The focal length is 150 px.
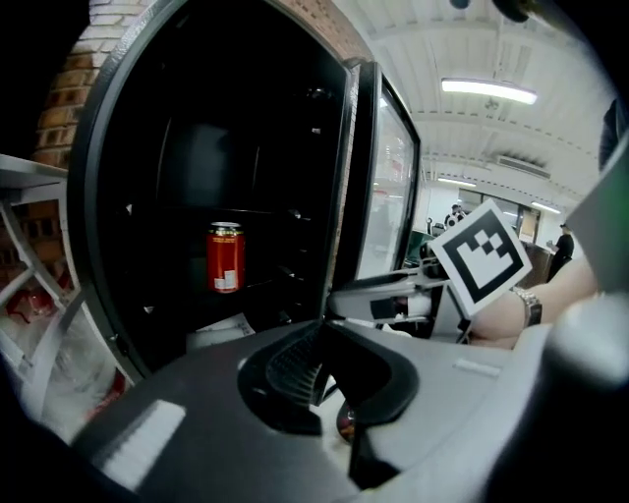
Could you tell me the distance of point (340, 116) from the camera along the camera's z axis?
235 millimetres

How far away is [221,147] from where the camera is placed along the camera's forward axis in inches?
13.22

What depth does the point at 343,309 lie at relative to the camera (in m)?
0.148

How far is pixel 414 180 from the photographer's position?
18.16 inches

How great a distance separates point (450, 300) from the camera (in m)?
0.086

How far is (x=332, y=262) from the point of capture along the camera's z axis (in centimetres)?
30.3

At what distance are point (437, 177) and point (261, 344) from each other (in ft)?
18.564

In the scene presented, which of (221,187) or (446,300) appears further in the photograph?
(221,187)

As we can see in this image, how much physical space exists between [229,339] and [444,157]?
16.280 feet

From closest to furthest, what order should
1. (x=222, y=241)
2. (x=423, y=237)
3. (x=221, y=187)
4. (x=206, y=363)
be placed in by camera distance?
(x=206, y=363) → (x=222, y=241) → (x=221, y=187) → (x=423, y=237)

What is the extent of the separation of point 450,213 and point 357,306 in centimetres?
523.5

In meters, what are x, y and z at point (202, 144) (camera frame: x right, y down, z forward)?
(-0.317, -0.289, 0.296)

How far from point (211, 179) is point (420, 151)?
2.352 feet

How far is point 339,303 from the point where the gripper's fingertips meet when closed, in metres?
0.044

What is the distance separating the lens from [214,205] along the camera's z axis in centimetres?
37.5

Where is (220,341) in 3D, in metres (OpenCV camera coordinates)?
(-0.314, 0.294, 0.382)

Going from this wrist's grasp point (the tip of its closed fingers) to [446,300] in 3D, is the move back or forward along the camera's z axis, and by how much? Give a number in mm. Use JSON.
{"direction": "back", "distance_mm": 22}

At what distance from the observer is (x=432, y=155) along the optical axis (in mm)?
2864

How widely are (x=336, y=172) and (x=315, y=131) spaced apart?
0.380ft

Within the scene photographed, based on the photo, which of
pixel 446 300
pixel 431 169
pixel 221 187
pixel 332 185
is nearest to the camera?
pixel 446 300

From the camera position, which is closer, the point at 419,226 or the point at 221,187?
the point at 221,187

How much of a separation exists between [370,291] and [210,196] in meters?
0.465

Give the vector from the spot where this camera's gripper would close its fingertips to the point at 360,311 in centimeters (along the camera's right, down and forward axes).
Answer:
(3.3, 0.7, 2.7)

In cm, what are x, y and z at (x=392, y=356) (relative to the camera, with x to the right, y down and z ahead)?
(3.4, 4.9, 5.6)

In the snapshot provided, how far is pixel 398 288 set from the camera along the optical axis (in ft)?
0.390

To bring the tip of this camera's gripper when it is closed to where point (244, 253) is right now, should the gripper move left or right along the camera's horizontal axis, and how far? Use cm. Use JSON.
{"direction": "left", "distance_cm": 13.6}
